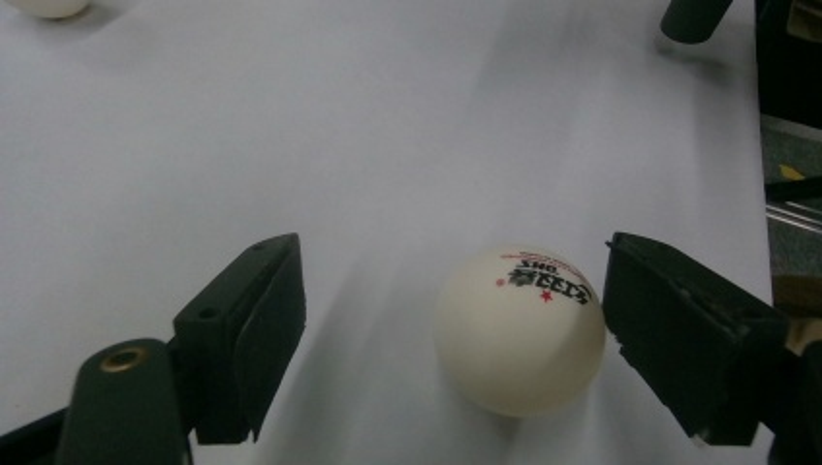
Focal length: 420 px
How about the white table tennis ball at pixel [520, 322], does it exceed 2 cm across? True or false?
true
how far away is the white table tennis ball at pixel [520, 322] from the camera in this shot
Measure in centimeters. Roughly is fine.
9 cm
